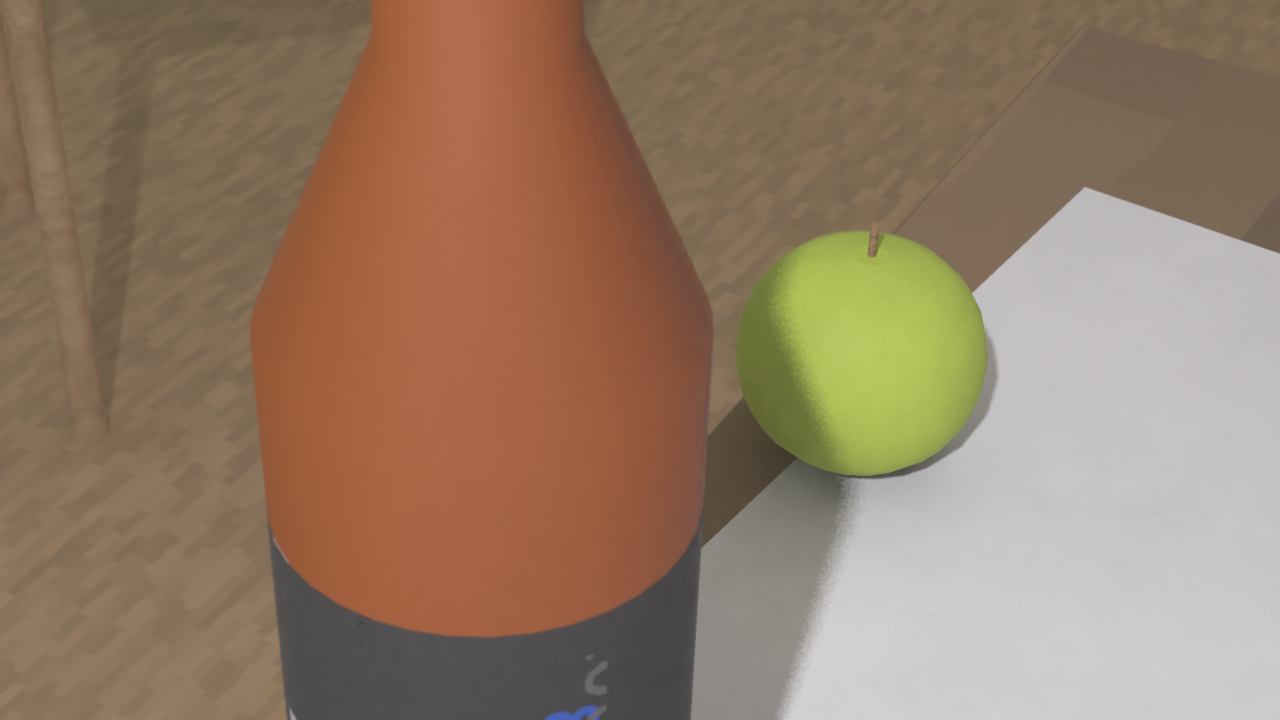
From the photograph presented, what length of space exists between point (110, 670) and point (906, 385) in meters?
1.037

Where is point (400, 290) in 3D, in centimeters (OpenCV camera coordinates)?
(-3.5, -1.0, 30.2)

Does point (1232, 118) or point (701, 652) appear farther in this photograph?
point (1232, 118)

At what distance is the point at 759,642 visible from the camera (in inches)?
21.44

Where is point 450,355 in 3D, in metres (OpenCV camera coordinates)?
(-0.028, -0.001, 0.302)

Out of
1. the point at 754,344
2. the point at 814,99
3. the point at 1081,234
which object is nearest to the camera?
the point at 754,344

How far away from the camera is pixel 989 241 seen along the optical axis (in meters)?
0.717

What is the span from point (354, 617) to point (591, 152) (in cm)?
8.7

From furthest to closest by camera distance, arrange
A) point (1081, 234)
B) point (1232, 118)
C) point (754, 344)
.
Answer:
point (1232, 118)
point (1081, 234)
point (754, 344)

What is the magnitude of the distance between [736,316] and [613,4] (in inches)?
25.79

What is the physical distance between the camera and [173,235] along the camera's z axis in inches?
76.70

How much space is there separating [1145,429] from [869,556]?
110 mm

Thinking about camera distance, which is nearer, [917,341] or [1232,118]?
[917,341]

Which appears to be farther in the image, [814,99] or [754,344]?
[814,99]

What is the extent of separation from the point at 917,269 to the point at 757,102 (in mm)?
1645

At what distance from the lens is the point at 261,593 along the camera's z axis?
1541mm

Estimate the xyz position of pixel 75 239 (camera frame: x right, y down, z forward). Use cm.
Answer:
(-43.6, -9.3, 157.7)

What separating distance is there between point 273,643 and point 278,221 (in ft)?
1.943

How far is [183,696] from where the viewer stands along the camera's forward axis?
4.759 ft

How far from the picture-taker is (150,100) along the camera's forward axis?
216.5 cm

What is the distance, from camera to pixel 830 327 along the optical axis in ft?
1.851

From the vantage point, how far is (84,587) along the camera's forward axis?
5.054 ft

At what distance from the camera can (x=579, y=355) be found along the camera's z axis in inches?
12.06
